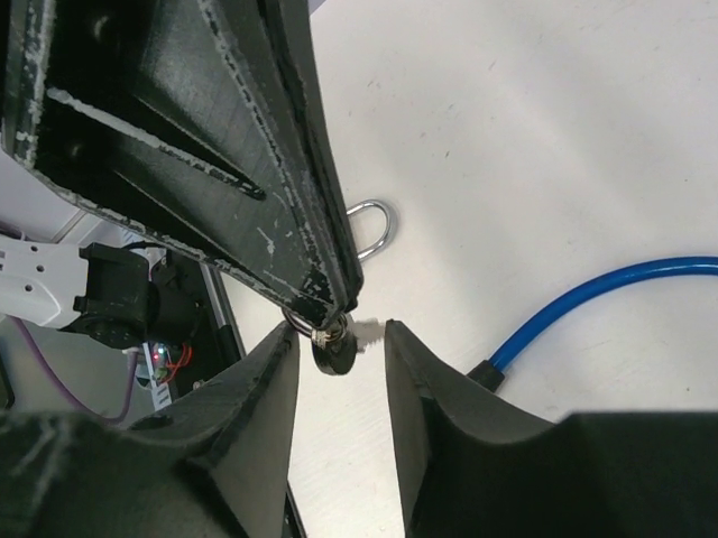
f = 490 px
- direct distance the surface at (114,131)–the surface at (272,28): 2 in.
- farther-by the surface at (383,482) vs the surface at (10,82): 11 in.
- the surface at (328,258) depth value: 5 in.
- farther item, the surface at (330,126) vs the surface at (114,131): The surface at (330,126).
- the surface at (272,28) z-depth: 4 in.
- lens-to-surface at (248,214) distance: 5 in.
